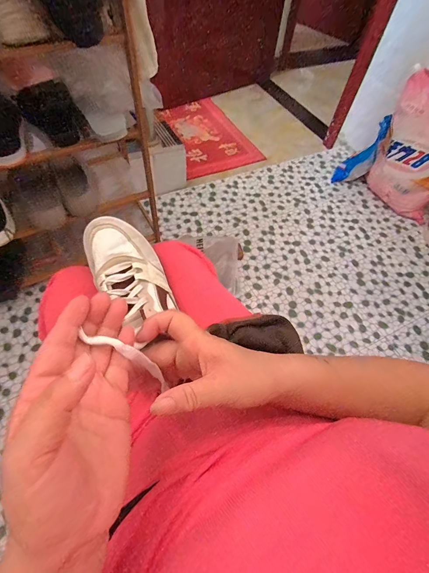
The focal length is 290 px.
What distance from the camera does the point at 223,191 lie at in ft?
4.211

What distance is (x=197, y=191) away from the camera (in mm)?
1266

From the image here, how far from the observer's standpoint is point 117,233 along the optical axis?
41.1cm

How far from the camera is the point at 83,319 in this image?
0.708 feet

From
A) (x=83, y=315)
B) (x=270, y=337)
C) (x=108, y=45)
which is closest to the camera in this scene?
(x=83, y=315)

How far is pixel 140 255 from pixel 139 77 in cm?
47.1

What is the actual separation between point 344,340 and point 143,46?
933mm

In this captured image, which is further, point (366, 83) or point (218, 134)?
point (218, 134)

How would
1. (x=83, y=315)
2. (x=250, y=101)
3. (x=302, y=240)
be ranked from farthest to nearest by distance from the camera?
(x=250, y=101) → (x=302, y=240) → (x=83, y=315)

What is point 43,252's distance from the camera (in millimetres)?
886

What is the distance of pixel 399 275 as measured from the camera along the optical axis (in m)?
1.108

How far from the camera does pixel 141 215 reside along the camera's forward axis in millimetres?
1036

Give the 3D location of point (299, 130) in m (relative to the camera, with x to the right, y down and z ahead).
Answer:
(0.504, -0.919, 1.719)

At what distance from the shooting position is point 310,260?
1093 millimetres

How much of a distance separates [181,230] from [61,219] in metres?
0.450

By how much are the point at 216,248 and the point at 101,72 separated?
1.738 feet

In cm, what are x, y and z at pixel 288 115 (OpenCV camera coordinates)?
(44.4, -101.7, 173.8)

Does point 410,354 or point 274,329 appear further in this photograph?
point 410,354

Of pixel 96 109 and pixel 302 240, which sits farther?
pixel 302 240

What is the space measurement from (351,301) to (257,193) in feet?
2.038

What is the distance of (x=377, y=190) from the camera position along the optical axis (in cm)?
133.5

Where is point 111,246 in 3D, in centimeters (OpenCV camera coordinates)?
(-14.2, -5.6, 40.2)

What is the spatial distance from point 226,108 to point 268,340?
1.792 m
